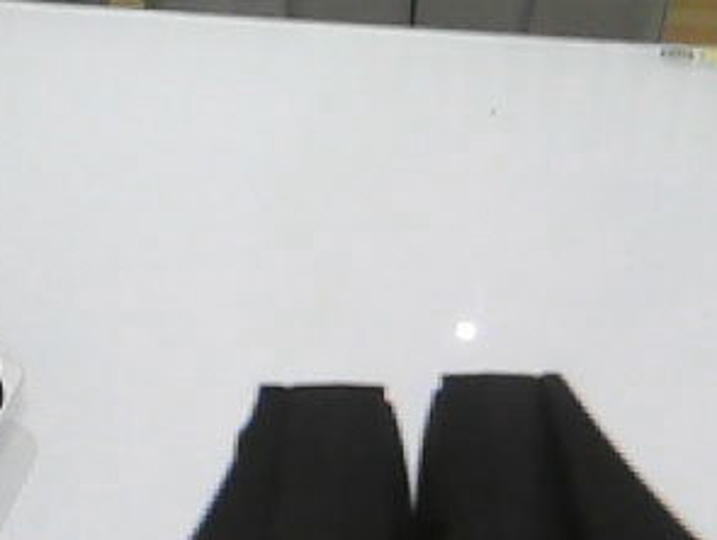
**Question:** Nearer to camera: the spot at pixel x=346, y=79, or the spot at pixel x=236, y=329?
**Answer:** The spot at pixel x=236, y=329.

**Question:** From the camera's point of view, is the spot at pixel x=108, y=271 more than 30cm away?
**Answer:** Yes.

**Question:** I'm checking: the spot at pixel x=236, y=103 further than 30cm from the camera?
**Answer:** Yes.

**Question:** Give me the range from the camera to the spot at pixel x=64, y=502. I need it in centimetres.
**Answer:** 46.3cm.

